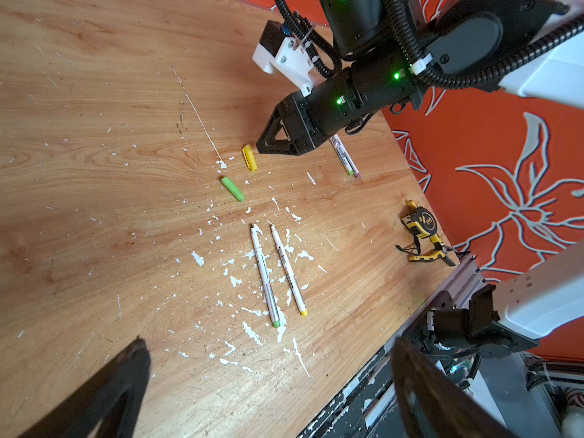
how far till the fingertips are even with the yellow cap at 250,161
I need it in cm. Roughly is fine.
Still 33 centimetres.
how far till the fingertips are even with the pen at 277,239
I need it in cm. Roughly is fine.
Still 25 centimetres.
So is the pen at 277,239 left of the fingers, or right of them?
Right, judging by the image.
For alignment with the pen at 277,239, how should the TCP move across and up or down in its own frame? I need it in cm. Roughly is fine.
Shift 2 centimetres right and 12 centimetres down.
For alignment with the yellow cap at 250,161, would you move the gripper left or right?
Confirmed: left.
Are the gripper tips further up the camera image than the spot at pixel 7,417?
Yes.
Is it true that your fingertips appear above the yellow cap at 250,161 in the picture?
No.
